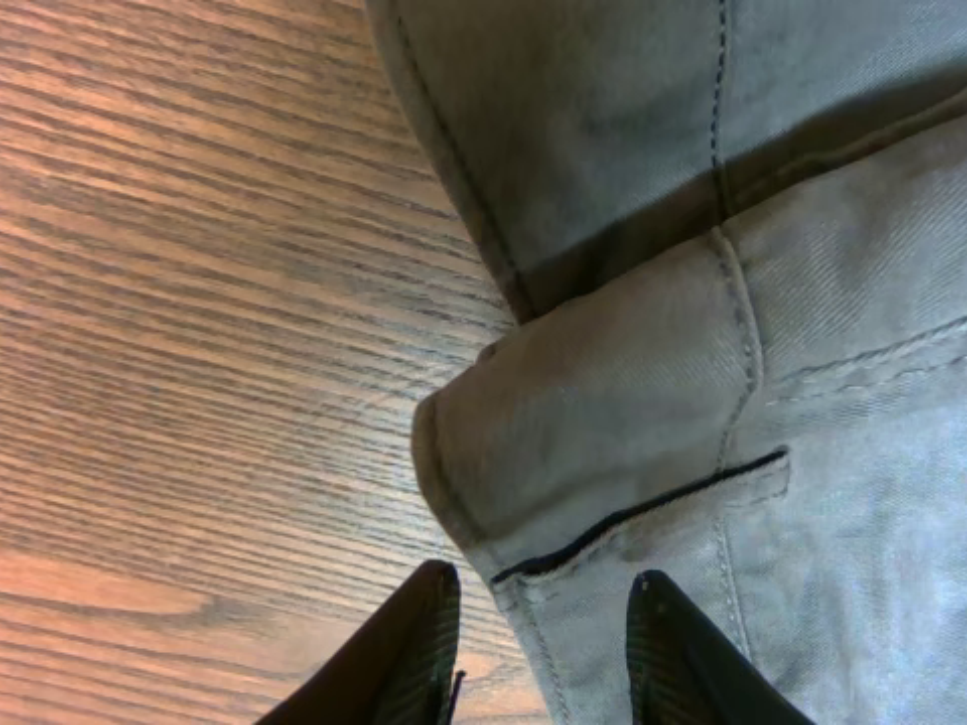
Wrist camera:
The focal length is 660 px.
> For the grey cloth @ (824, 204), what's the left/right correction for the gripper?
Options: left: 4.4 cm | right: 4.4 cm
right: 4.4 cm
> How far is it, along the gripper's heading, from the fingertips to the grey cloth?
Options: 6.6 cm | 3.2 cm
3.2 cm
> How much should the hand move up or down, in its own frame, to line up with the grey cloth?
Options: down: 5.0 cm | up: 5.0 cm
up: 5.0 cm
